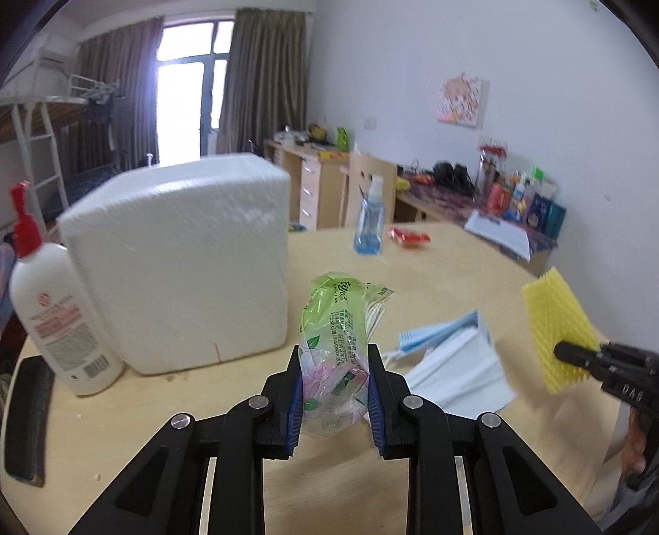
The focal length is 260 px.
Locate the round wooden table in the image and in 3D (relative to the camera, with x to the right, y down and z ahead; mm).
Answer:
[438, 261], at (196, -12, 441)

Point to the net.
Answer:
(556, 329)

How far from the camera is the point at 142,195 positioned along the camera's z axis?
0.126 m

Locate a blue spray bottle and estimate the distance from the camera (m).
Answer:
(369,221), 0.411 m

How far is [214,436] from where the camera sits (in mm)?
62

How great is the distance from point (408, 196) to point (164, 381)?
34.62 inches

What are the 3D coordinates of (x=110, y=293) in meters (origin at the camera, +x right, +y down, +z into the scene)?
(-0.158, 0.015, 0.139)

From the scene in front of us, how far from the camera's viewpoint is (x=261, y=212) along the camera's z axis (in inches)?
6.66

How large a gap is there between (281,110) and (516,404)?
3707 millimetres

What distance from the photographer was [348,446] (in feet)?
0.533

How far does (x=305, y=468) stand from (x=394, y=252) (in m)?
0.376

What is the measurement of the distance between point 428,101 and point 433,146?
313 mm

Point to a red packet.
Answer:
[411, 236]

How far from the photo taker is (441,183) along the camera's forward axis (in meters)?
1.147

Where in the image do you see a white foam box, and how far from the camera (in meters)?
(184, 257), 0.157 meters

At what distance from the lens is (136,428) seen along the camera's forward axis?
14.0 centimetres

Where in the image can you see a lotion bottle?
(58, 304)

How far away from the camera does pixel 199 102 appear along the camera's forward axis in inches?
104.00

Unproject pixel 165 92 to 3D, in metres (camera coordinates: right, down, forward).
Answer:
(-2.134, -2.344, 2.319)

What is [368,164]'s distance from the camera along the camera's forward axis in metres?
0.993

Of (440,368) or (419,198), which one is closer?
(440,368)

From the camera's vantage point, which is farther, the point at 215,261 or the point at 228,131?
the point at 228,131
